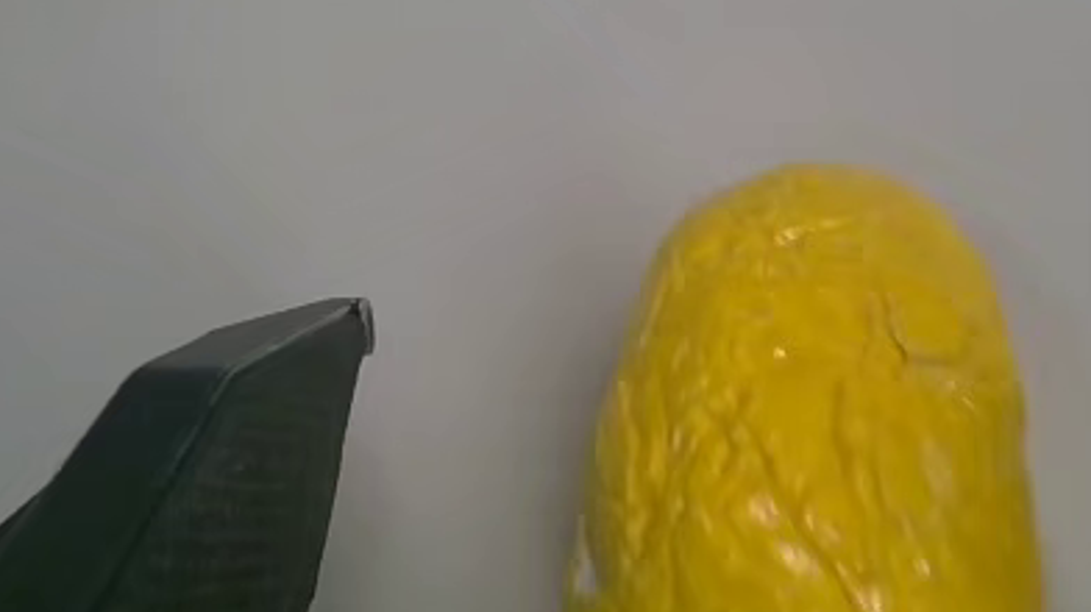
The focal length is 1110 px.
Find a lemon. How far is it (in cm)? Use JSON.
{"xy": [808, 527], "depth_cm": 8.8}
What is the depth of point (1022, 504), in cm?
10.0
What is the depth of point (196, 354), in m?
0.08
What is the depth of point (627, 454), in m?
0.10
